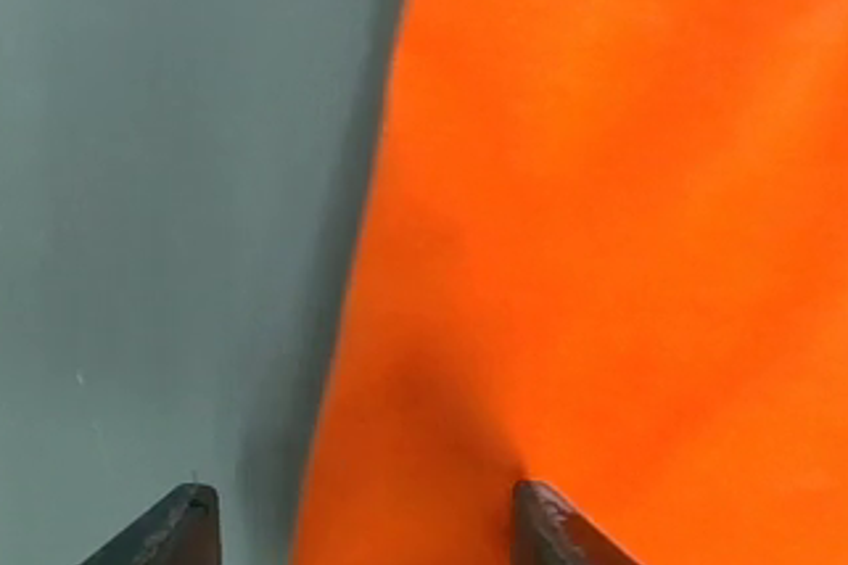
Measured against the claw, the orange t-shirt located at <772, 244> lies right.
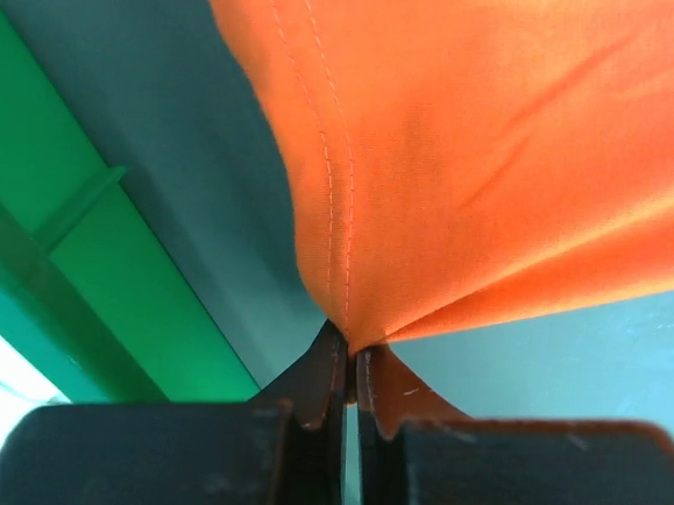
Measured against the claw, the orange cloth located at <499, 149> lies right.
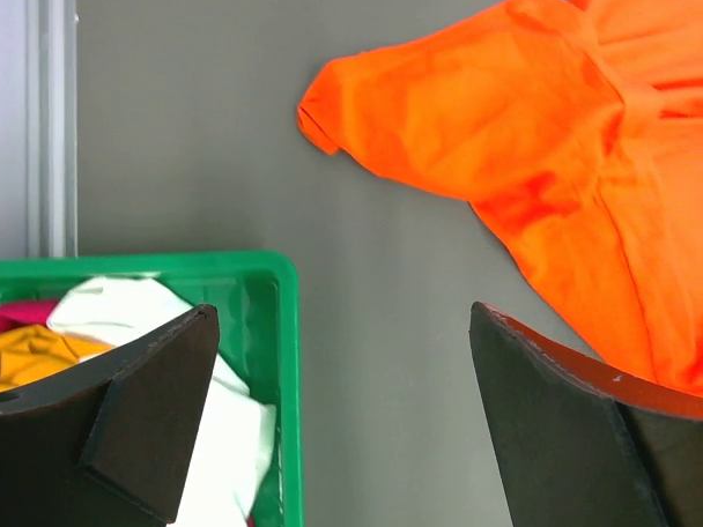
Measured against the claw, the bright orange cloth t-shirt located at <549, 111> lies right.
